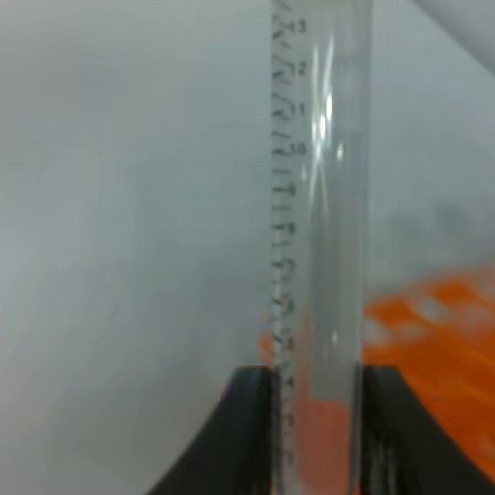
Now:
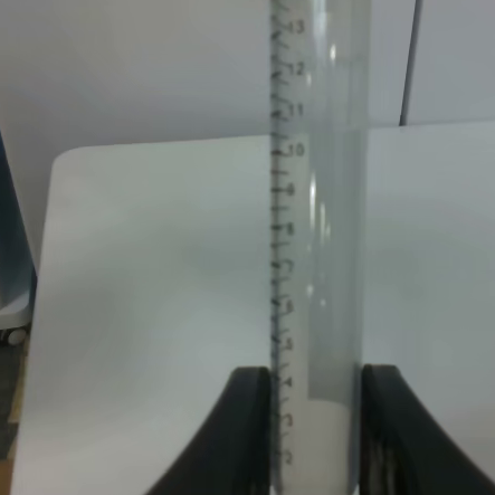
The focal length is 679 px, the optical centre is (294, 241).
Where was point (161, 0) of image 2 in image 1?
out of view
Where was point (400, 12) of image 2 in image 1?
out of view
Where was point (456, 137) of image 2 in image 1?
out of view
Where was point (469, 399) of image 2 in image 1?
[145, 228]
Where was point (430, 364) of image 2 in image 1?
[105, 196]
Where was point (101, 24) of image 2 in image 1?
out of view
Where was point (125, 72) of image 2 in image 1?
out of view
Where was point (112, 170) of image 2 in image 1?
out of view
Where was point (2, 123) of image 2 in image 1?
out of view
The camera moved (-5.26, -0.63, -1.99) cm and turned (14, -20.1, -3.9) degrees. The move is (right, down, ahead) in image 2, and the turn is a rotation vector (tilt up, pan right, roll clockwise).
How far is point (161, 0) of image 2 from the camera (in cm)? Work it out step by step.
Same point in image 1: out of view, so can't triangulate
Depth ≈ 58.0 cm
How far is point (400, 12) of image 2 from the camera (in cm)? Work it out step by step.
Same point in image 1: out of view, so can't triangulate
Depth ≈ 61.3 cm
